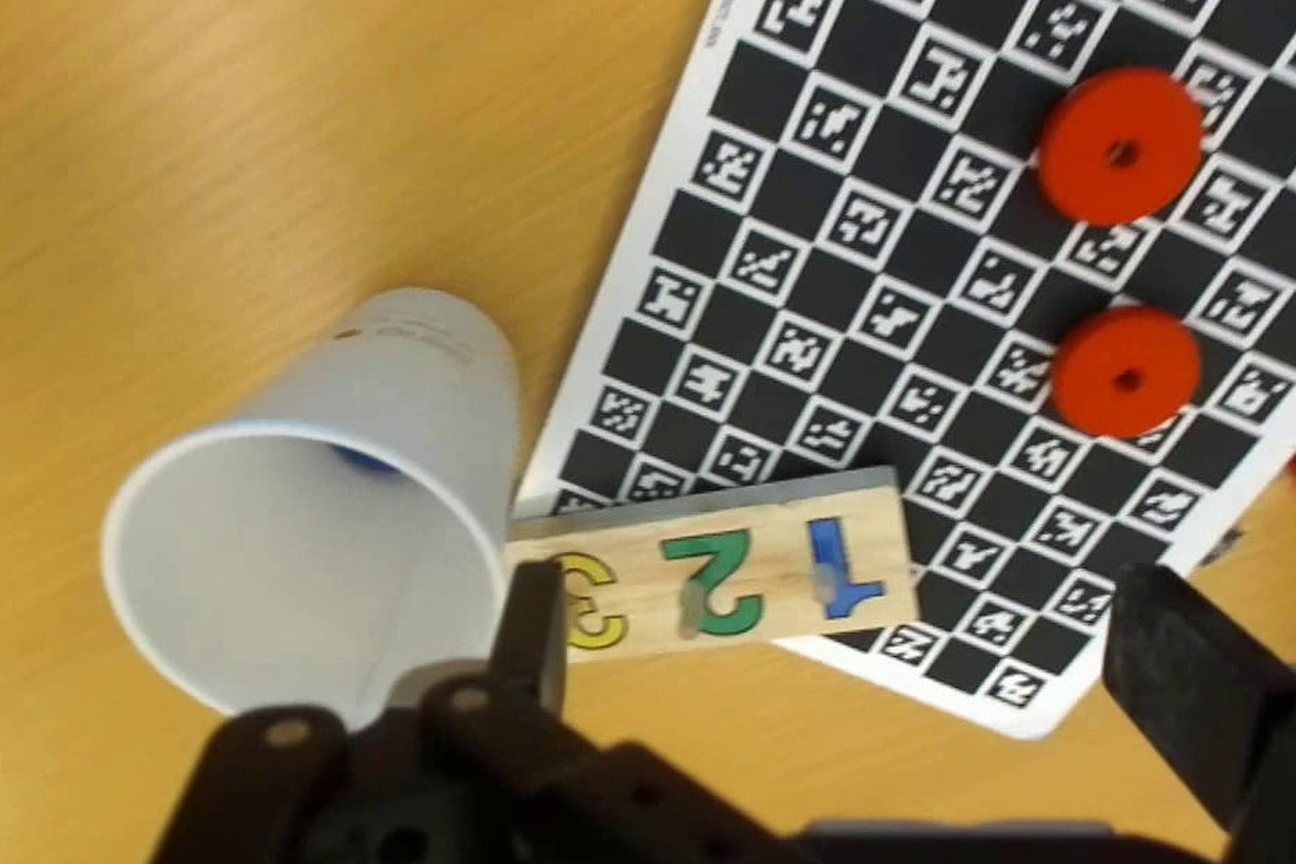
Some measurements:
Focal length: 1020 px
If the white cup slid sideways at a constant speed, which way, left or right, would get it out of the photo sooner?
=> Left
If the arm must stay on the far side of the white cup from the orange-red disc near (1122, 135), which side of the white cup should it be on, left or right?
=> Left
If you counted objects on each side of the photo's vertical midline, which side's count, right or left, would include the orange-red disc?
=> Right
If objects in the photo were listed from top to bottom, which of the orange-red disc or the white cup would come later?
=> The white cup
